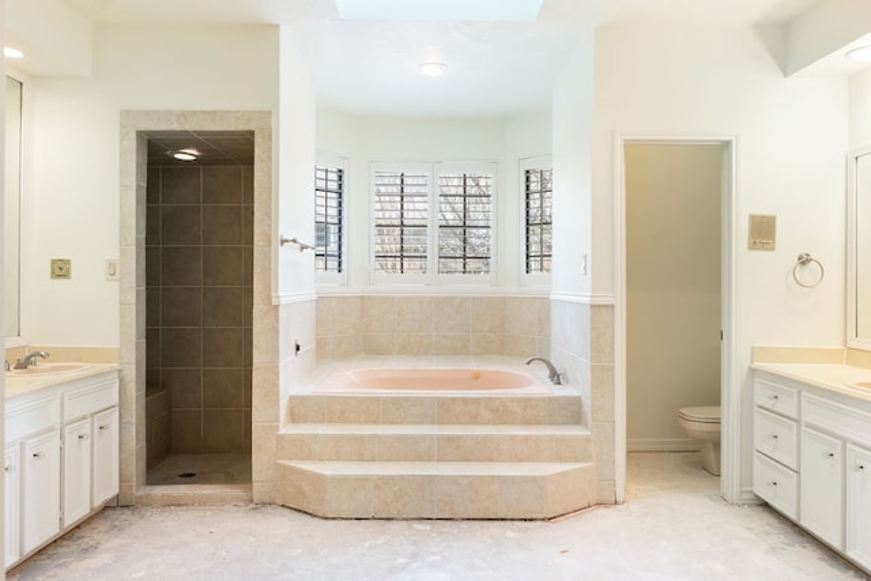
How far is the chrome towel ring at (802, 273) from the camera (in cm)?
304.3
